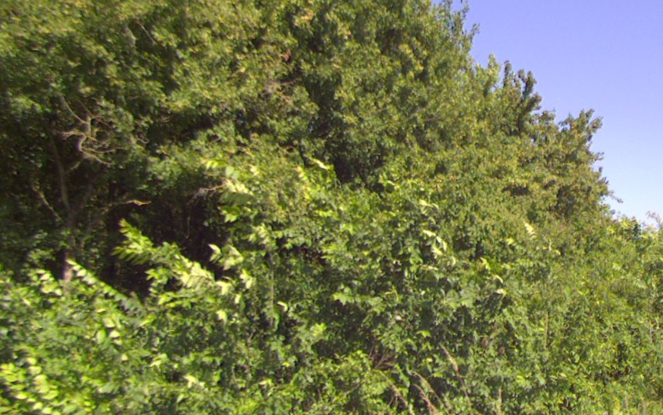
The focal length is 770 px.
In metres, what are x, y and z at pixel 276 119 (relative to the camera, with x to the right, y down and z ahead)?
(-0.65, -1.02, 9.79)

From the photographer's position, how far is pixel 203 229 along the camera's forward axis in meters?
11.2

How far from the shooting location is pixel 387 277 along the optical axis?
7.57m

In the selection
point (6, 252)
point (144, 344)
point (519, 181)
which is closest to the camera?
point (144, 344)

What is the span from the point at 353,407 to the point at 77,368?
2.33m

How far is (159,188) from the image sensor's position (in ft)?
28.7

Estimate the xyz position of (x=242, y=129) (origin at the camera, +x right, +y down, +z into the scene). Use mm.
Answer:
(-1034, -889, 9706)

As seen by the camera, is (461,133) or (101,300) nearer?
(101,300)

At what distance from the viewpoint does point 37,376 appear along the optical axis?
5.25 metres

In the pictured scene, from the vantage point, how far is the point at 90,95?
8330 mm

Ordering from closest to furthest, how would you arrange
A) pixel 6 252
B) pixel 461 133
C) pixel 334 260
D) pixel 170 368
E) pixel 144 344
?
pixel 144 344, pixel 170 368, pixel 334 260, pixel 6 252, pixel 461 133

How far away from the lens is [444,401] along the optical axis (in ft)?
23.2

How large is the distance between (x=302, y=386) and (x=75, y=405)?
201 centimetres

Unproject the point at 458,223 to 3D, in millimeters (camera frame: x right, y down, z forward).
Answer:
(1553, 178, 9255)

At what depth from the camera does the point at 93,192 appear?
9716 millimetres

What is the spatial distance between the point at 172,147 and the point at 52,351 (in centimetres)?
228

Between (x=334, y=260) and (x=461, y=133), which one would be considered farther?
(x=461, y=133)

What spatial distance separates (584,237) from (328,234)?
12.5m

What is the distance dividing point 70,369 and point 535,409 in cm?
468

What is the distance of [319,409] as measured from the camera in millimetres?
6422

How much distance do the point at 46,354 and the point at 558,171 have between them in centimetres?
1721

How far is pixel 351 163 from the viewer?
1138cm
